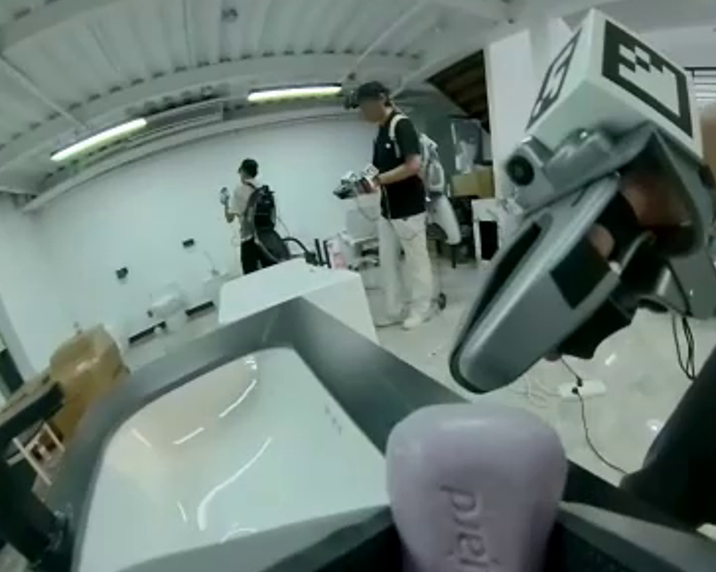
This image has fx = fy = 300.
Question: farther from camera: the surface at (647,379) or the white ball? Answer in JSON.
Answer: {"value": null}

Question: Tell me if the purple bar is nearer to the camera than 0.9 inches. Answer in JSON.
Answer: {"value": false}

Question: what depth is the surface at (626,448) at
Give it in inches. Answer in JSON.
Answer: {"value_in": 25.5}

